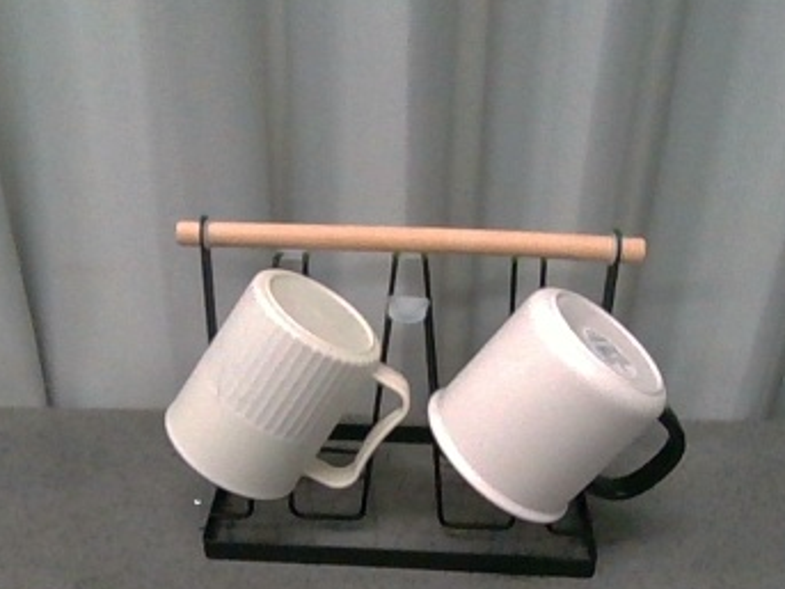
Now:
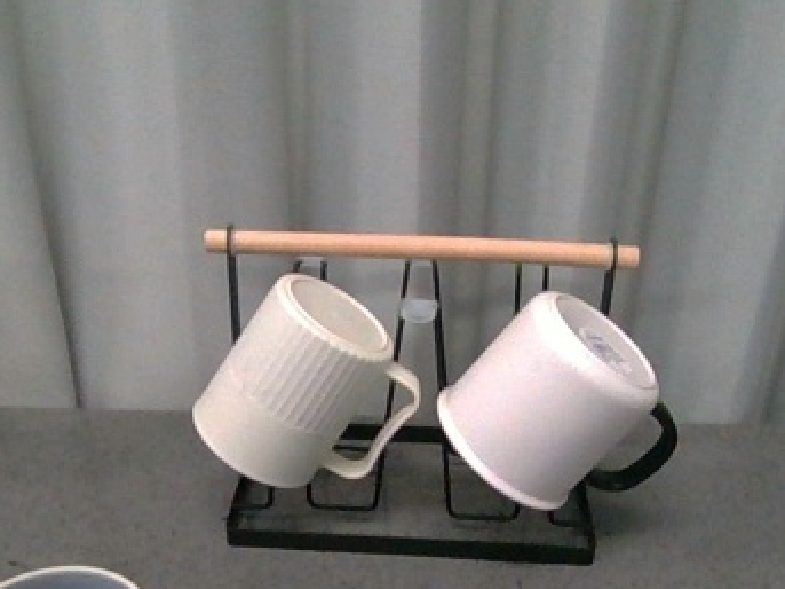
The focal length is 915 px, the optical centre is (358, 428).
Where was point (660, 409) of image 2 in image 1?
[667, 414]
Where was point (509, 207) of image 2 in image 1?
[503, 197]
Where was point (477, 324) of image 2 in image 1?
[470, 315]
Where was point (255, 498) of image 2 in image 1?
[234, 506]
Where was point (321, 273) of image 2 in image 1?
[303, 267]
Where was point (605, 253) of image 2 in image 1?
[608, 246]
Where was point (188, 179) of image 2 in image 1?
[160, 165]
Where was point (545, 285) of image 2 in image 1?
[543, 276]
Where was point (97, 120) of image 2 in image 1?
[61, 101]
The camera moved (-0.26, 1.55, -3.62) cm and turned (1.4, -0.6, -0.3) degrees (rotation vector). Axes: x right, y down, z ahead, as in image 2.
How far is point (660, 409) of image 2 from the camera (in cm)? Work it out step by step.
Match in image 1: (667, 414)
Lens distortion: small
With the camera's turn undone = (667, 414) rotated by (-1.4, 0.6, 0.3) degrees = (678, 438)
Disparity in y = 438 − 409 = 29 px
Pixels from centre = 438 − 428 = 10 px
Depth = (focal length × move down − pixels from centre × move ahead) ÷ disparity = (915 × 1.55 − 10 × (-3.62)) ÷ 29 = (1418.25 − (-36.2)) ÷ 29 = 1454.45 ÷ 29 = 50.2 cm
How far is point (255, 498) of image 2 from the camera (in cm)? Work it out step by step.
Match in image 1: (234, 506)
Lens distortion: small
With the camera's turn undone = (234, 506) rotated by (-1.4, 0.6, 0.3) degrees = (243, 528)
Disparity in y = 528 − 498 = 30 px
Pixels from centre = 528 − 428 = 100 px
Depth = (focal length × move down − pixels from centre × move ahead) ÷ disparity = (915 × 1.55 − 100 × (-3.62)) ÷ 30 = (1418.25 − (-362)) ÷ 30 = 1780.25 ÷ 30 = 59.3 cm
